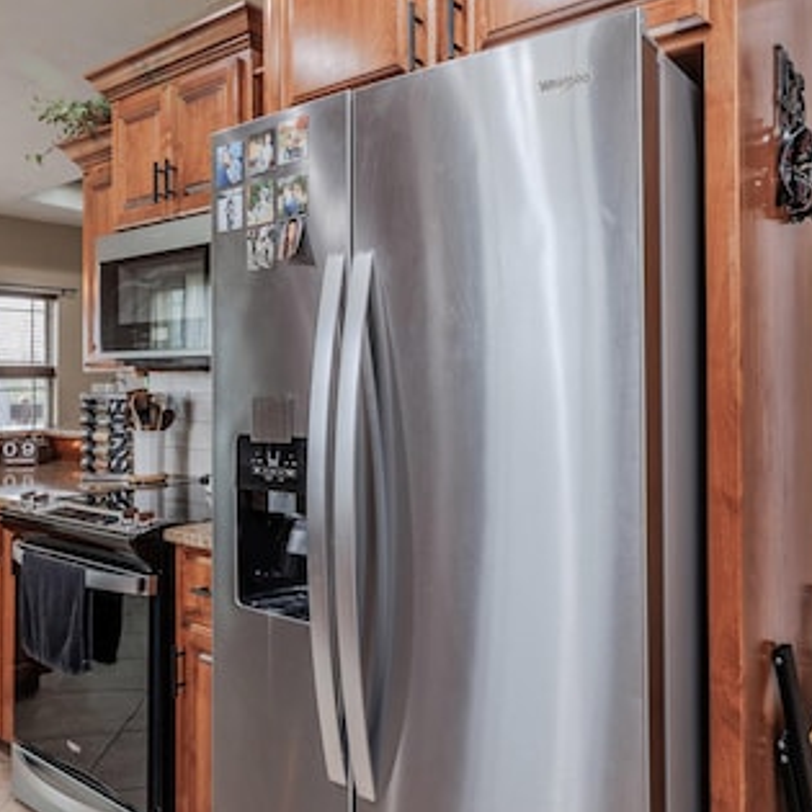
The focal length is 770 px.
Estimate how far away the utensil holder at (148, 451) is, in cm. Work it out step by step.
Endpoints: (148, 430), (147, 480)
Actual size ≈ 19.9 cm
Apparent size = √((148 − 147)² + (480 − 430)²) = 50 px
Depth = focal length × actual size ÷ apparent size = 770 × 19.9 ÷ 50 = 306.5 cm
